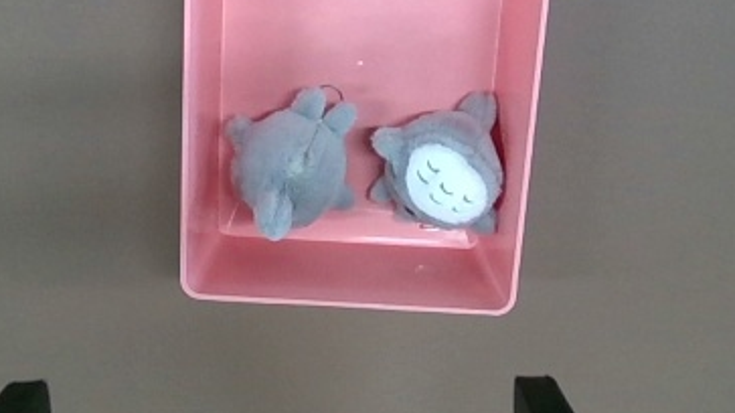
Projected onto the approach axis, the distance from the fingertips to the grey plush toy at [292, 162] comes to 40.7 centimetres.
